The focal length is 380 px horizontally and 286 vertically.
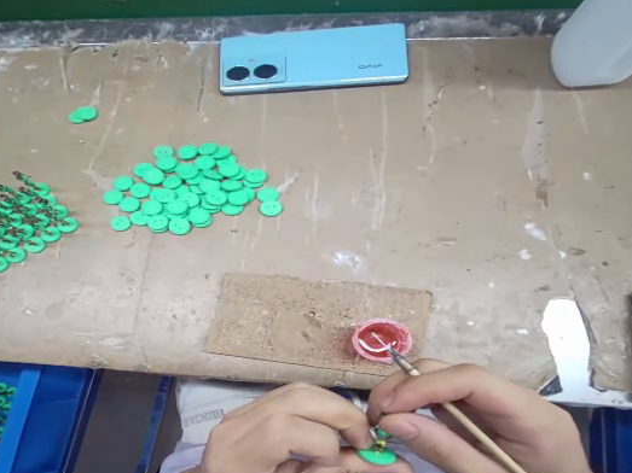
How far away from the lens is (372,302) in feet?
0.969

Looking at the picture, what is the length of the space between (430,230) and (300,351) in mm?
163

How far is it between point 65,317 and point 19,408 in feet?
0.621

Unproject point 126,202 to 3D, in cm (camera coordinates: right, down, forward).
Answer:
(-16.2, -3.8, 32.7)

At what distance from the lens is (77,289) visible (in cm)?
29.3

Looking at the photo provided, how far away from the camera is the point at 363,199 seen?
341mm

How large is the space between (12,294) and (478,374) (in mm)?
350

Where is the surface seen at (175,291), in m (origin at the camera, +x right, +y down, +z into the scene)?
(-0.113, 0.057, 0.294)

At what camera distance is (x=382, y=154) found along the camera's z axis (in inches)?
14.24

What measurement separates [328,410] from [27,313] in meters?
0.277

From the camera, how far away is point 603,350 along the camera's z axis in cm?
29.1

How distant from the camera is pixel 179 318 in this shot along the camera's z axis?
0.929 feet

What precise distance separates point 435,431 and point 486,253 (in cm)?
20.4

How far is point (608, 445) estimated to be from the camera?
17.92 inches

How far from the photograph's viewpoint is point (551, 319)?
11.80 inches

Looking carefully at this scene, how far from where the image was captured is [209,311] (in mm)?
288

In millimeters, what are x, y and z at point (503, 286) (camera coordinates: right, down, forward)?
(140, 53, 310)
